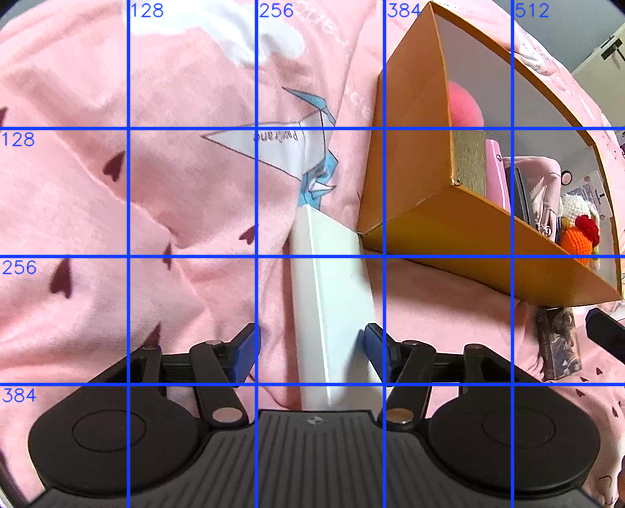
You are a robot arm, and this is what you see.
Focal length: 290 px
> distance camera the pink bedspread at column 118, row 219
~107 mm
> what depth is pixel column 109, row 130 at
~99 mm
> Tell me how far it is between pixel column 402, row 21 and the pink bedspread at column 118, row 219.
~417 mm
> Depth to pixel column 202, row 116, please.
~129 mm
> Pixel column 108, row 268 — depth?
~90 mm
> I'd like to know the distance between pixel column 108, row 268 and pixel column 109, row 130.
~65 mm
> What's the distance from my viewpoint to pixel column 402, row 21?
~288 mm
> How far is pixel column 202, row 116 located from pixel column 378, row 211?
~127 mm
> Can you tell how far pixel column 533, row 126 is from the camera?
~264 mm
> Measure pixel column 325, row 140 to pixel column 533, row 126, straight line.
~290 mm
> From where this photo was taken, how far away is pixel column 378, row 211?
~195 mm
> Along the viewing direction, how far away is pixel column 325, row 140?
~207 mm
